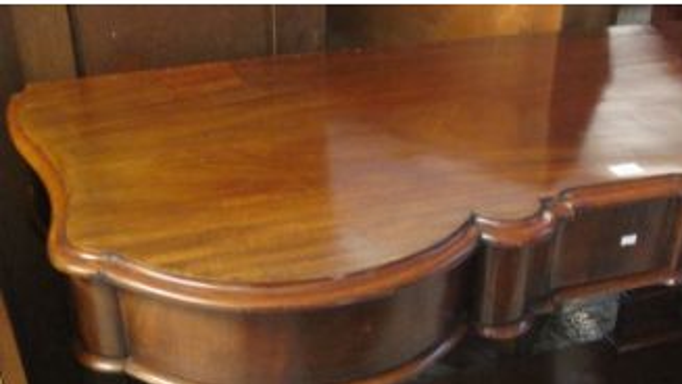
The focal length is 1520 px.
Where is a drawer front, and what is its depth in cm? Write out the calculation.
Location: (614, 243)
Opposite edges: (553, 264), (674, 222)
Size in the image = √((674 − 553)² + (264 − 222)²) = 128 px
Physical size ≈ 18.1 cm
Distance from the camera = focal length × physical size / size in the image = 1520 × 18.1 / 128 = 214.9 cm
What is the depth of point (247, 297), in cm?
183.9
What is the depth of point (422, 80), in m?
2.296
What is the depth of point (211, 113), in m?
2.132
